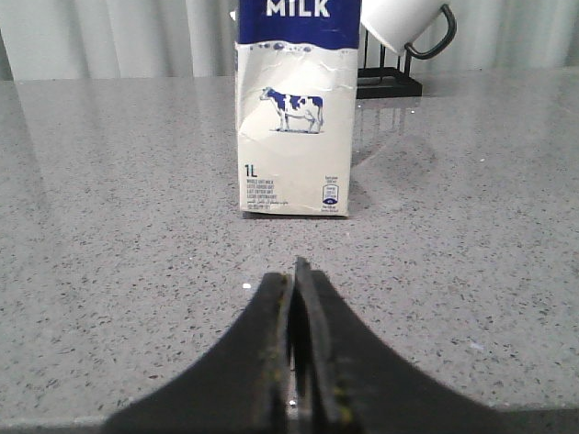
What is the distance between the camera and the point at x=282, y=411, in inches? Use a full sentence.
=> The distance between the lens and the point at x=282, y=411 is 2.9 in.
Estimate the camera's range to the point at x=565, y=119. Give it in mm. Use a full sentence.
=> The camera is separated from the point at x=565, y=119 by 486 mm.
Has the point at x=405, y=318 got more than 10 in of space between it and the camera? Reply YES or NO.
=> NO
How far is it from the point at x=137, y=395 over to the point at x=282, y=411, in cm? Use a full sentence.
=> As the crow flies, the point at x=137, y=395 to the point at x=282, y=411 is 13.1 cm.
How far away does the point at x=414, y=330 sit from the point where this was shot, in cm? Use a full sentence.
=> Seen from the camera, the point at x=414, y=330 lies at a depth of 21.1 cm.
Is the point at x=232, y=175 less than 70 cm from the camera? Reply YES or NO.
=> YES
